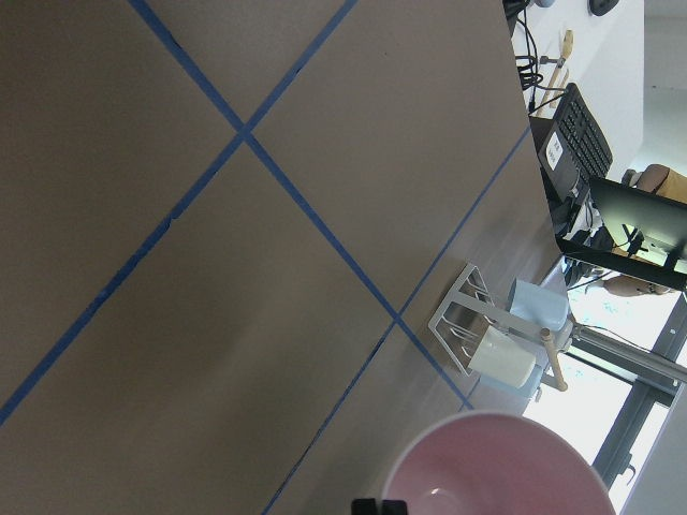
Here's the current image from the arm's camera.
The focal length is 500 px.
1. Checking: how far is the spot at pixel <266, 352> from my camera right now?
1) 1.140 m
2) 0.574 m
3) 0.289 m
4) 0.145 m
2
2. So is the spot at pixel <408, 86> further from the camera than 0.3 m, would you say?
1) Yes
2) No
1
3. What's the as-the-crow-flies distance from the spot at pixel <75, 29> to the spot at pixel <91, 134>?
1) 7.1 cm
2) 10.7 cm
1
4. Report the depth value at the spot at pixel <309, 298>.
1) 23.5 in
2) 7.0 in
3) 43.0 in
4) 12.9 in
1
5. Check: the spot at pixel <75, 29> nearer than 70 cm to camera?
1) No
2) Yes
2
